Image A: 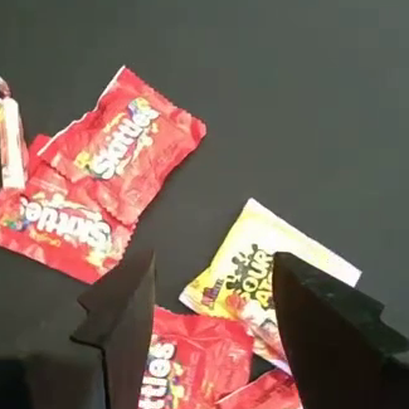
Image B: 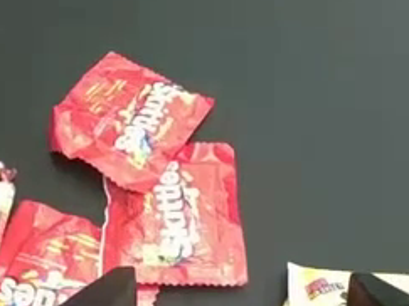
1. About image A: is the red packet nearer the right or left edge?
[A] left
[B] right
[A]
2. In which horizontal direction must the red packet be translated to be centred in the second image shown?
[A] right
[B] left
[A]
